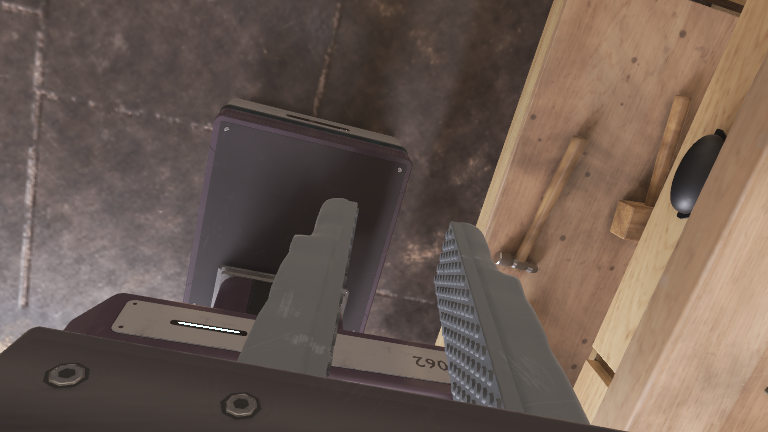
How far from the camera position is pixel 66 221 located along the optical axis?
128.9 centimetres

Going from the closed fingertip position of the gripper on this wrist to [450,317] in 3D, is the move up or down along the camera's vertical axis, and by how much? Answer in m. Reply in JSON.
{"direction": "down", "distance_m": 0.018}

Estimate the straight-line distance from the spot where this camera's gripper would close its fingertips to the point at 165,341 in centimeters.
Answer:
33.0

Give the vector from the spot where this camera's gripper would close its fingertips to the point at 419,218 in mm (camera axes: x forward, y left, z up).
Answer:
(1211, -86, 3)

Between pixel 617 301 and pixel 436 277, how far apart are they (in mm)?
582

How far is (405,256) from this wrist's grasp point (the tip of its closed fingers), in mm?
1248

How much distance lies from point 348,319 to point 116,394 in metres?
1.152

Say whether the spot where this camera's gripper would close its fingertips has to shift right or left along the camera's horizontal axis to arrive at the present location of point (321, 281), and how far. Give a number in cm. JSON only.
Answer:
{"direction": "left", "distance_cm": 1.8}

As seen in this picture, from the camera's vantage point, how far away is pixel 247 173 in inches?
41.61

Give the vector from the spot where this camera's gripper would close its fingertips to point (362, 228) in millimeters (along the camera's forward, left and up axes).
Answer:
(940, 49, -16)

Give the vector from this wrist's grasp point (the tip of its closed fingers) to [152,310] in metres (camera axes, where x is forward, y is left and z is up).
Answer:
(0.292, 0.207, -0.073)

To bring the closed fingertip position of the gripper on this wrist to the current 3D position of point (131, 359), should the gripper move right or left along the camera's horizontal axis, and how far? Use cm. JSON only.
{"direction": "left", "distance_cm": 3.7}

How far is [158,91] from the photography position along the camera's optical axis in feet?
3.983

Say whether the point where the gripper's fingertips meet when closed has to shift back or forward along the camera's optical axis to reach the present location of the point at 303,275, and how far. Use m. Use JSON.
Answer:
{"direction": "back", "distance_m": 0.063}

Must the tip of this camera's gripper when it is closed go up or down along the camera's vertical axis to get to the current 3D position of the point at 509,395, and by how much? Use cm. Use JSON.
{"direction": "down", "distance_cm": 2.3}

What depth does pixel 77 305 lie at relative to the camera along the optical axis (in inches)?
53.74

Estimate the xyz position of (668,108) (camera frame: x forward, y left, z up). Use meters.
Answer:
(1.113, -0.581, 0.219)

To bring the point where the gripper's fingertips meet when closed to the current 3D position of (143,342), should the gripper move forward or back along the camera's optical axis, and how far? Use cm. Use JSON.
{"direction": "forward", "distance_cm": 25.1}

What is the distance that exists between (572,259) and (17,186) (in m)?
1.267

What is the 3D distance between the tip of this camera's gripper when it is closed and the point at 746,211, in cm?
42.8
